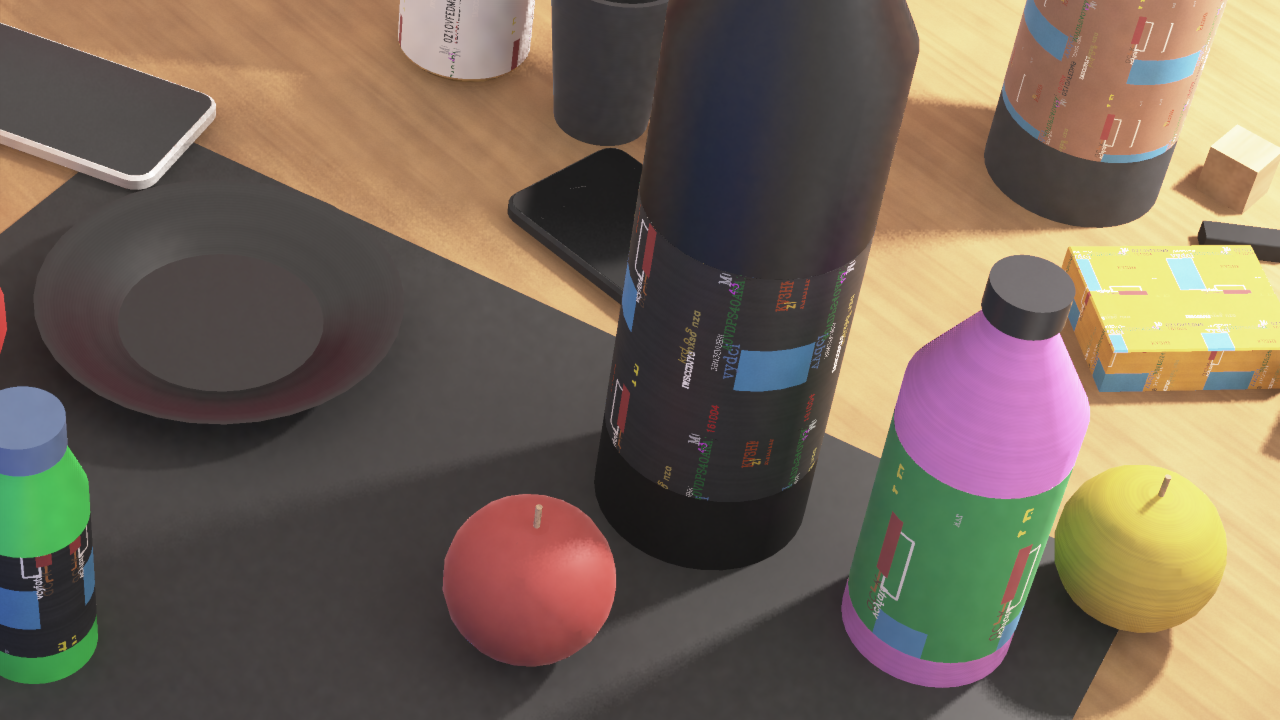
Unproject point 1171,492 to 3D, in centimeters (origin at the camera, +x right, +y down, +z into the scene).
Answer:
(20.6, 5.1, 89.5)

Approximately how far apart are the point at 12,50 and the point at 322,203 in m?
0.188

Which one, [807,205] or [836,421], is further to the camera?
[836,421]

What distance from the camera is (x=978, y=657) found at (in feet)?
2.896

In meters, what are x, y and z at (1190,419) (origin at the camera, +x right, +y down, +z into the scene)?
(0.243, 0.026, 1.021)

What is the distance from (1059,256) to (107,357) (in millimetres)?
444

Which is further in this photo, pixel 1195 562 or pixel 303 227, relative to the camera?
pixel 303 227

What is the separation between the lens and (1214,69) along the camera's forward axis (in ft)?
4.015

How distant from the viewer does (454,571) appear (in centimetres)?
84.8

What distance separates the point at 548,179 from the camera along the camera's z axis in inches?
42.29

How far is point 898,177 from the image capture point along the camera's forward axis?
112.3 centimetres

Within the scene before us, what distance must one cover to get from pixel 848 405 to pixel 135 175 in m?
0.336

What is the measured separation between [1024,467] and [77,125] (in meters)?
0.490

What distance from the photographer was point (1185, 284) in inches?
41.27

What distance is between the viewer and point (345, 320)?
0.987 metres

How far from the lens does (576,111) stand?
1.101 metres

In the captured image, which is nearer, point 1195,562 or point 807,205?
point 807,205
